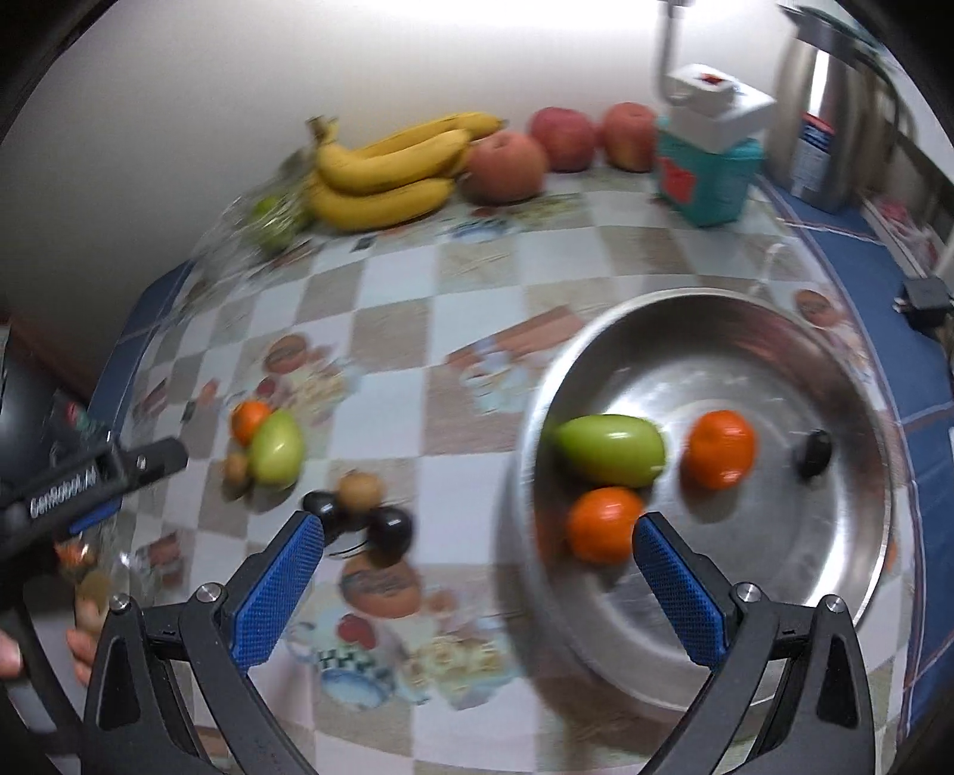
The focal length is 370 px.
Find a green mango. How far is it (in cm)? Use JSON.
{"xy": [607, 448], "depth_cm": 16.0}
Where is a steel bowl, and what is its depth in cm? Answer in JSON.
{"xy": [667, 356], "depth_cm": 20.1}
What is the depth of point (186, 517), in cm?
23.6
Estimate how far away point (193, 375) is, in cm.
30.9
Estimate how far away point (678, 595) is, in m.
0.071
